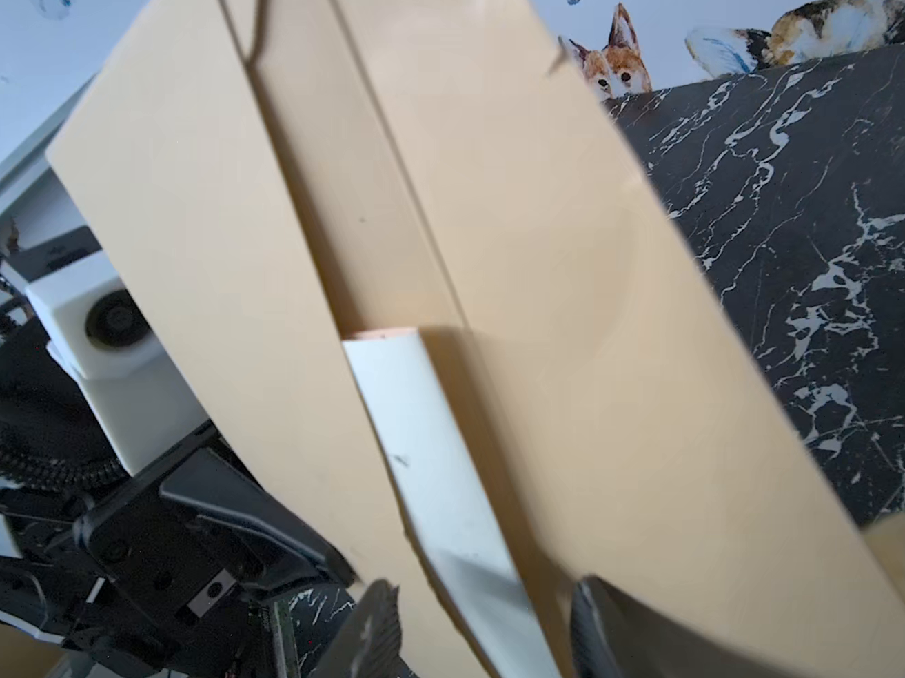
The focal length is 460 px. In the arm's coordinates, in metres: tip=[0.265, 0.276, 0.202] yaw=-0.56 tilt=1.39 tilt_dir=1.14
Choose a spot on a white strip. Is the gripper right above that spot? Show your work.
White strip: at (440, 477)
Spot straight below the gripper: (507, 613)
Gap right in the image ≈ 0.003 m
Gap up in the image ≈ 0.014 m
Image right, in the arm's axes = (cos(yaw), sin(yaw)) = (cos(-0.56), sin(-0.56)) = (0.847, -0.531)
Image up, in the arm's axes = (-sin(yaw), cos(yaw)) = (0.531, 0.847)
Move = gap right × image right + gap up × image up = 0.003 × (0.847, -0.531) + 0.014 × (0.531, 0.847) = (0.010, 0.010) m
Goal = tip + move = (0.265, 0.276) + (0.010, 0.010) = (0.275, 0.286) m
Length of the move = √(0.010² + 0.010²) = 0.014 m
Lined up (within 0.02 m)? 0.014 < 0.02, so yes
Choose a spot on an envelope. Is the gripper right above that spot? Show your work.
Envelope: at (524, 205)
Spot straight below the gripper: (507, 613)
Gap right in the image ≈ 0.046 m
Gap up in the image ≈ 0.017 m
Image right, in the arm's axes = (cos(yaw), sin(yaw)) = (cos(-0.56), sin(-0.56)) = (0.847, -0.531)
Image up, in the arm's axes = (-sin(yaw), cos(yaw)) = (0.531, 0.847)
Move = gap right × image right + gap up × image up = 0.046 × (0.847, -0.531) + 0.017 × (0.531, 0.847) = (0.048, -0.010) m
Goal = tip + move = (0.265, 0.276) + (0.048, -0.010) = (0.313, 0.266) m
Length of the move = √(0.048² + (-0.010)²) = 0.049 m
Lined up (within 0.02 m)? 0.049 ≥ 0.02, so no
